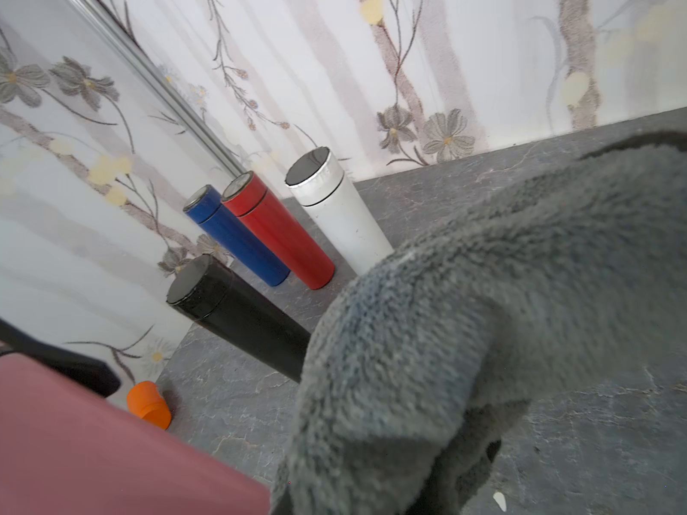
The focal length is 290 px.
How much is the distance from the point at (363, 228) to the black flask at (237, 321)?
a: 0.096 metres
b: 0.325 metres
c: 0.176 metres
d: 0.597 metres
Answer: c
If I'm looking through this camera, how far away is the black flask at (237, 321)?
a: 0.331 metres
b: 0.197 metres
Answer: a
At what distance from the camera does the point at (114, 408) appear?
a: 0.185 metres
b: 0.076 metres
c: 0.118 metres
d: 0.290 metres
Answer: c
